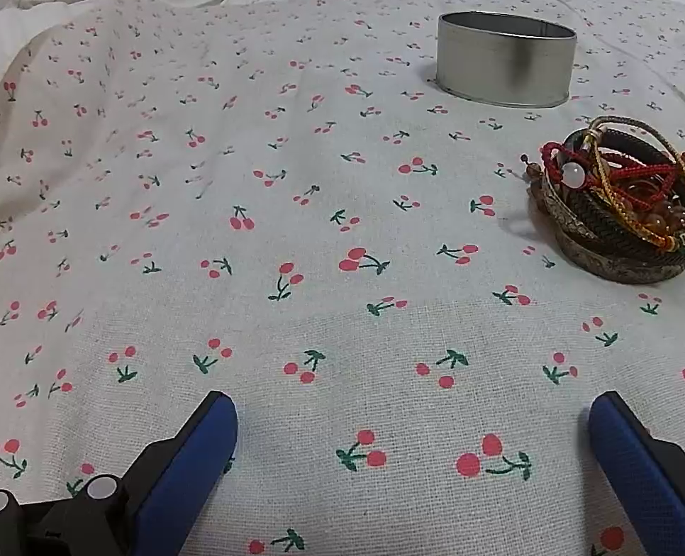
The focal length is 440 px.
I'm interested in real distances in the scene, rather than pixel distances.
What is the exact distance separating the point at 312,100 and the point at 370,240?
0.489 feet

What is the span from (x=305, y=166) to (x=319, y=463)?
0.157 metres

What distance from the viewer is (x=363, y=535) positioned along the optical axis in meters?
0.090

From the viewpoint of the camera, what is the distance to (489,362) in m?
0.117

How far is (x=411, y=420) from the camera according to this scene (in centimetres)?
10.9

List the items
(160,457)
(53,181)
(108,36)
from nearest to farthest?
(160,457) < (53,181) < (108,36)

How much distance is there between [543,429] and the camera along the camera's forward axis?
0.101 metres

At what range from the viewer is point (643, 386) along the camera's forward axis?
10.4cm

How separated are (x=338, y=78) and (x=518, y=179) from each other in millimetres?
157

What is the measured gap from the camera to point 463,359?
12.0 centimetres

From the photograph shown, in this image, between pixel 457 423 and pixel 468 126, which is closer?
pixel 457 423

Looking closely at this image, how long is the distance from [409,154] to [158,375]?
161 millimetres

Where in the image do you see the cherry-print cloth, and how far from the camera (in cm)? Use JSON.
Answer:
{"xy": [307, 309], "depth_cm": 14.6}

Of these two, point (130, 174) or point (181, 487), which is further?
point (130, 174)

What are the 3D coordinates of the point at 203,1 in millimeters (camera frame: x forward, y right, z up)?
(613, -254, 461)

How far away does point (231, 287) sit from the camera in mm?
159

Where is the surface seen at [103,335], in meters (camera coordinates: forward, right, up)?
(0.137, -0.085, -0.020)

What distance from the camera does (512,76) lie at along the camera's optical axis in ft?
0.787

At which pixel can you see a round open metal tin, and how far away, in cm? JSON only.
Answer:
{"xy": [507, 57], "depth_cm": 23.4}
